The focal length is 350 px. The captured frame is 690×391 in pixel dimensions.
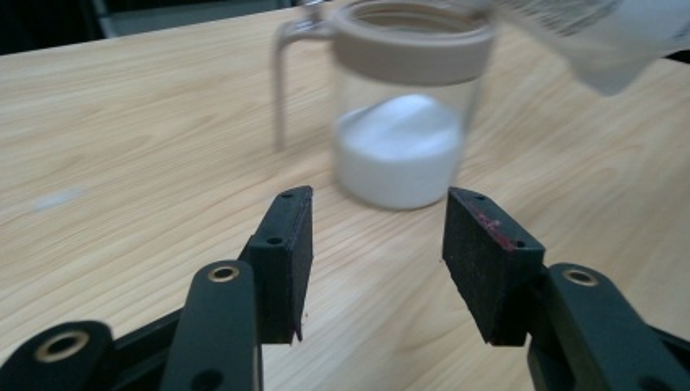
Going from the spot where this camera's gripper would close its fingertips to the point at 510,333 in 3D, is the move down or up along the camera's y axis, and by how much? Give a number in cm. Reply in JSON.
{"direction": "down", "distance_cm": 2.2}

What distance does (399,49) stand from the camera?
142mm

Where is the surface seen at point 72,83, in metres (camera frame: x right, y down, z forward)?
(-0.242, -0.099, 0.310)

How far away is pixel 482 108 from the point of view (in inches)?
11.69

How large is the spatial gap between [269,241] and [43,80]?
14.33 inches

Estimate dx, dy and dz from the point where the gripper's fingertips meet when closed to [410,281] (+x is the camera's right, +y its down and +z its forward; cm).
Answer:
(2.1, 3.3, 5.3)

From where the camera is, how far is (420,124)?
0.169 metres

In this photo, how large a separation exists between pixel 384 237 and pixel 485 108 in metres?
0.177

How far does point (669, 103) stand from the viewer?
1.033 ft

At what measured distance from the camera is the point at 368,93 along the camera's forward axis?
0.163m

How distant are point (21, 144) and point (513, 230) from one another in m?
0.309

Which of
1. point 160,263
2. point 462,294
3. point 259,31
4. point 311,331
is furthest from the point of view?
point 259,31

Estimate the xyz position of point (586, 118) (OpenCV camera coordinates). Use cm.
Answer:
(20.0, -6.5, 29.0)

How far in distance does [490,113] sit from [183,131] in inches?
9.56

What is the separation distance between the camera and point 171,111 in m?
0.279

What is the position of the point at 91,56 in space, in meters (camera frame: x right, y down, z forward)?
(-0.258, -0.142, 0.356)

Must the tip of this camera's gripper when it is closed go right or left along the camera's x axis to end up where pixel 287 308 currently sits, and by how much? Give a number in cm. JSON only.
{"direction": "left", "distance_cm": 2.2}

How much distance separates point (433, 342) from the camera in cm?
14.4

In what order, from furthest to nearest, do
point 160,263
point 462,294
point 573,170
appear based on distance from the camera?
1. point 573,170
2. point 160,263
3. point 462,294

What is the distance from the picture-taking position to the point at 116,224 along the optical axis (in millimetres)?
188

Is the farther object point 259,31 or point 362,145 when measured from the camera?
point 259,31

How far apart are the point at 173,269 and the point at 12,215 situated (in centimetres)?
10.4

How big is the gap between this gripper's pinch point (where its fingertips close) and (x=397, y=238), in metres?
0.076

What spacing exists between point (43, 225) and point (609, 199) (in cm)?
32.3

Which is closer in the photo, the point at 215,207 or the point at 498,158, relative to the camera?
the point at 215,207

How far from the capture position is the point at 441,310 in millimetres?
155
